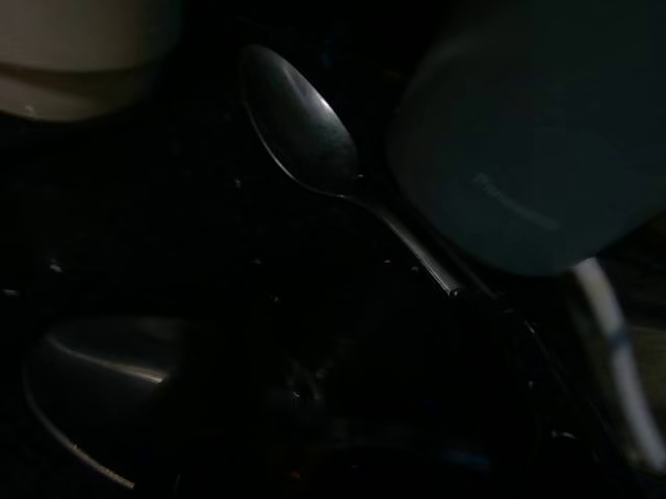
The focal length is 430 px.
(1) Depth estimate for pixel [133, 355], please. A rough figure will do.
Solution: 11 cm.
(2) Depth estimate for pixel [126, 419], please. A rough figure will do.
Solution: 9 cm.
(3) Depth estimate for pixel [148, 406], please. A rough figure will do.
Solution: 9 cm.
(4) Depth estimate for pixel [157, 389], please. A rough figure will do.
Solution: 10 cm.
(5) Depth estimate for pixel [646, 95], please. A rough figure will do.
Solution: 11 cm.
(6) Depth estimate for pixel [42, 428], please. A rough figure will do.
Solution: 9 cm.
